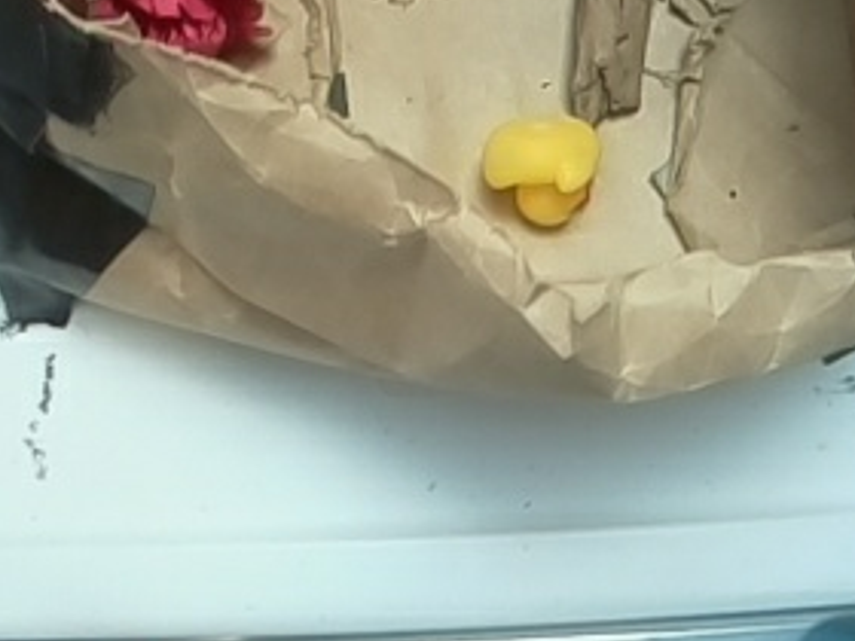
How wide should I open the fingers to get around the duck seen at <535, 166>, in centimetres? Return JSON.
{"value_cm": 3.2}
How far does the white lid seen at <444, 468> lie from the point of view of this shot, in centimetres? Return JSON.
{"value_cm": 29.6}
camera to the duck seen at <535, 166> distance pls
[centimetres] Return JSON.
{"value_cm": 28.2}
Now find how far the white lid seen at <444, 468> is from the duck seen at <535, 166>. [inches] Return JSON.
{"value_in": 3.6}
